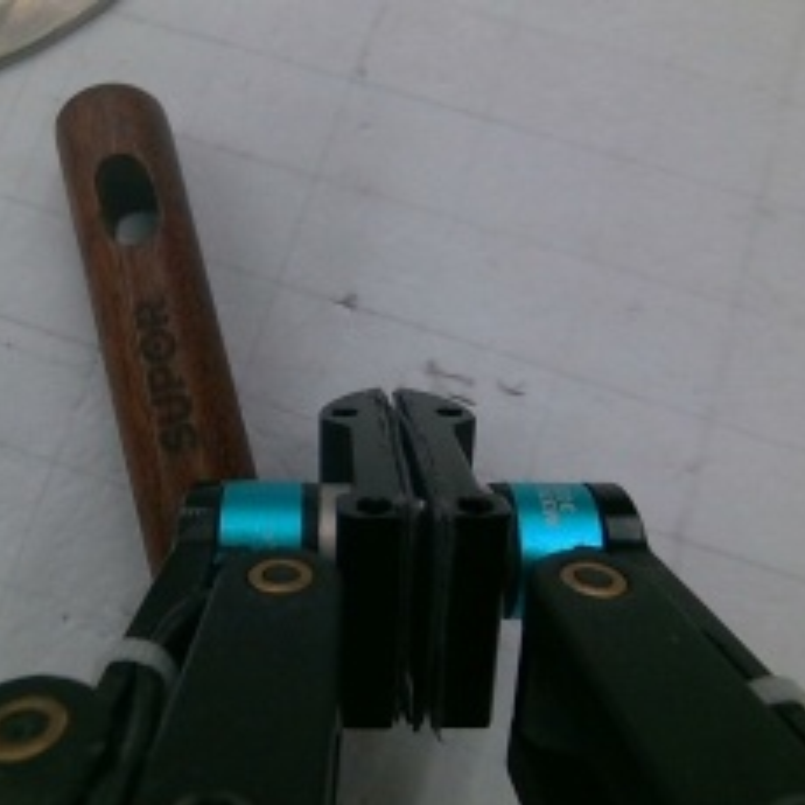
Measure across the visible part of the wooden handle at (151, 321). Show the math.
Real size: about 1.7 cm
Edge pixels: (100, 333), (213, 308)
Size in the image = sqrt((213 - 100)^2 + (333 - 308)^2) = 116 px
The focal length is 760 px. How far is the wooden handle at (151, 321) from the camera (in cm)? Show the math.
Distance = focal length * real size / size in the image = 760 * 1.7 / 116 = 11.1 cm
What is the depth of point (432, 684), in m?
0.077
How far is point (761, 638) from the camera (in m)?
0.113
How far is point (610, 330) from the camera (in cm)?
12.2
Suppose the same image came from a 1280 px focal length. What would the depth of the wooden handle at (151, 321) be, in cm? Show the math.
Distance = focal length * real size / size in the image = 1280 * 1.7 / 116 = 18.8 cm
